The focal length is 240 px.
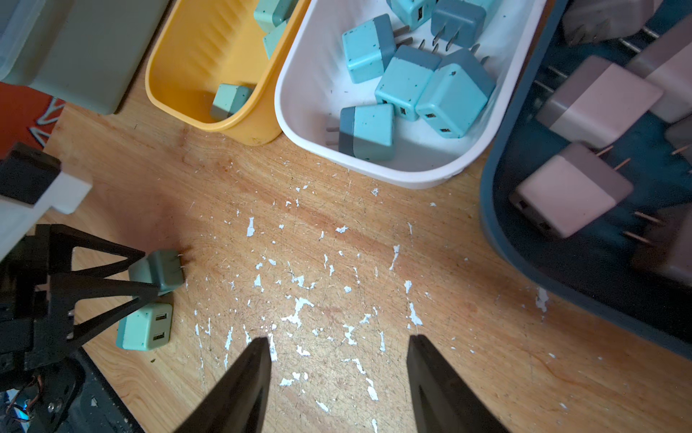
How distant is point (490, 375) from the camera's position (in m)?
0.171

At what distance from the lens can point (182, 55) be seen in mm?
285

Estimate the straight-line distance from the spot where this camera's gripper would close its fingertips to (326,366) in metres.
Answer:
0.135

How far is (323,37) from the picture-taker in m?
0.225

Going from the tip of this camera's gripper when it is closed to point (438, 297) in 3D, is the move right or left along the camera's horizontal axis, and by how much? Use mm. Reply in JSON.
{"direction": "right", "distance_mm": 78}

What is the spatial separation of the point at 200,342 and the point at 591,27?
0.414m

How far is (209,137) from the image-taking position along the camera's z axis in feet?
1.002

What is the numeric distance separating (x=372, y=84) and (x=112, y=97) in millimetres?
396

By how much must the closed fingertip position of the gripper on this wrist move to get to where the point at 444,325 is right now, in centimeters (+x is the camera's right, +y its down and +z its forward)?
(8.0, 3.1, 9.0)

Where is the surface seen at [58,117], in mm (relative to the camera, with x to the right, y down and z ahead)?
(-532, -165, 459)

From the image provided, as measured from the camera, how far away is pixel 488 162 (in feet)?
0.444

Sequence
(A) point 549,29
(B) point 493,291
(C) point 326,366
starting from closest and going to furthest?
(A) point 549,29, (B) point 493,291, (C) point 326,366

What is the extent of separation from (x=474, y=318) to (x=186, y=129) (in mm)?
378

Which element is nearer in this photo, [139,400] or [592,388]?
[592,388]

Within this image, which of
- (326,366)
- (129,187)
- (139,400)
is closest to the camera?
(326,366)

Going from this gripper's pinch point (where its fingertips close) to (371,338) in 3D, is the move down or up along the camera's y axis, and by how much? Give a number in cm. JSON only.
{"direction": "down", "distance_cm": 4.7}

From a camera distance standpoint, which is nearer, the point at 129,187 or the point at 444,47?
the point at 444,47

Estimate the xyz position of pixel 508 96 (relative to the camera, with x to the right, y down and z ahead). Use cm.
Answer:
(9.7, -6.1, 13.8)

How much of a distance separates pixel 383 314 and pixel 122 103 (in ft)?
1.582

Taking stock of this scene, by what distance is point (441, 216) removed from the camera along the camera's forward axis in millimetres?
201

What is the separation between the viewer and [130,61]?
371mm

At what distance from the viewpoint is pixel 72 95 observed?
1.068 feet

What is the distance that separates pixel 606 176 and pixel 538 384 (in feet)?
0.430

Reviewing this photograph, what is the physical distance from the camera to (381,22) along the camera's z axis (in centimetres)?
22.0

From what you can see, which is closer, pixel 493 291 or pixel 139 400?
pixel 493 291

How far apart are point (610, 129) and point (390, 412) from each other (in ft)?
0.768

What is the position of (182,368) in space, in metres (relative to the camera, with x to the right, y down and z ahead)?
(-0.163, 0.154, 0.254)
